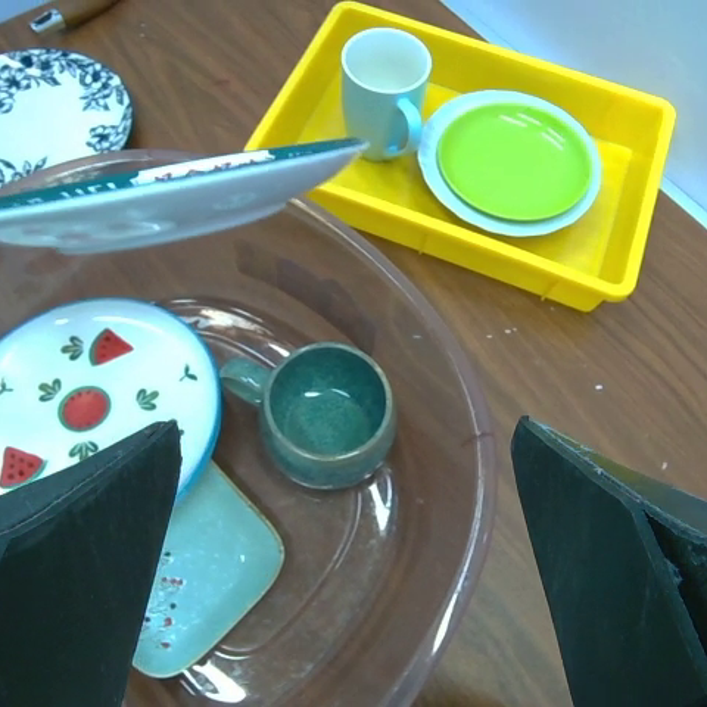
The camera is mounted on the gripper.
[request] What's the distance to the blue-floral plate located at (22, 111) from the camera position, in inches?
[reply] 24.1 inches
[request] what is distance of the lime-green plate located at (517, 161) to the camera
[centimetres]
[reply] 57.0 centimetres
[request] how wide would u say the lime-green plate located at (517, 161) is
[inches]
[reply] 5.8 inches
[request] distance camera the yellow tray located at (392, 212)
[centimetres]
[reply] 51.3 centimetres
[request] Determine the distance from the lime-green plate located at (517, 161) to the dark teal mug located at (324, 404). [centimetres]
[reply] 30.9 centimetres
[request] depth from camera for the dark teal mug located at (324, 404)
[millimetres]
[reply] 495 millimetres
